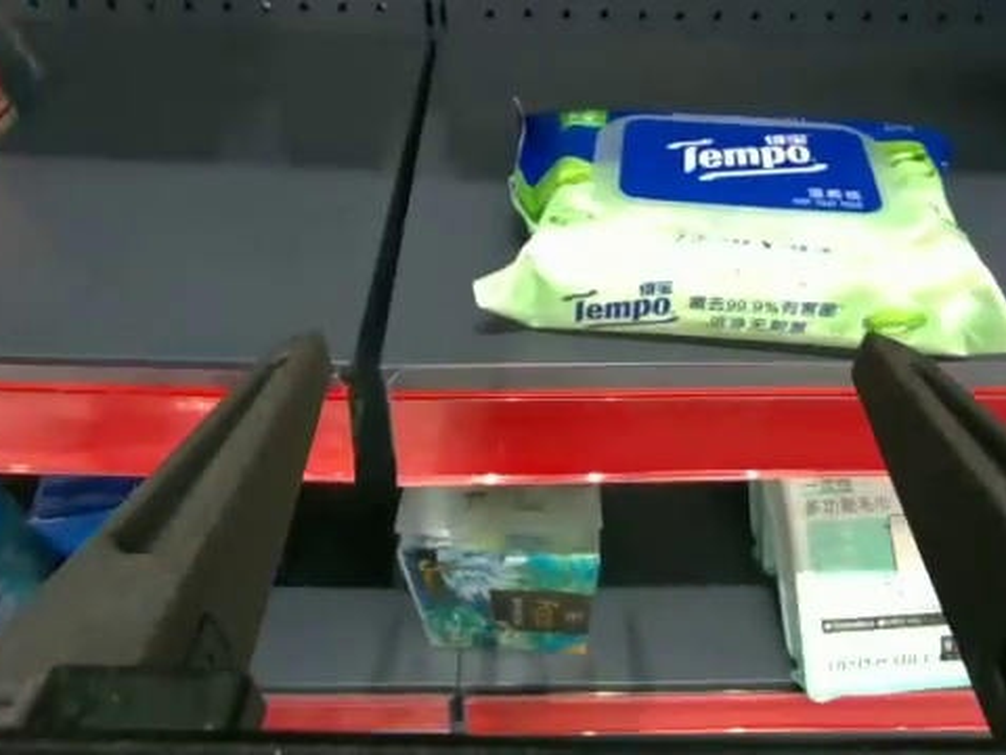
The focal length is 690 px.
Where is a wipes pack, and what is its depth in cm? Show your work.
Location: (755, 229)
Edge pixels: (521, 213), (968, 242)
Span in the image = √((968 − 521)² + (242 − 213)²) = 448 px
Actual span ≈ 16.8 cm
Distance from the camera = focal length × actual span / span in the image = 690 × 16.8 / 448 = 25.9 cm
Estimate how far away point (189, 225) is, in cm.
32.0
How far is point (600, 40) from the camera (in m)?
0.447
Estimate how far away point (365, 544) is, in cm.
65.4
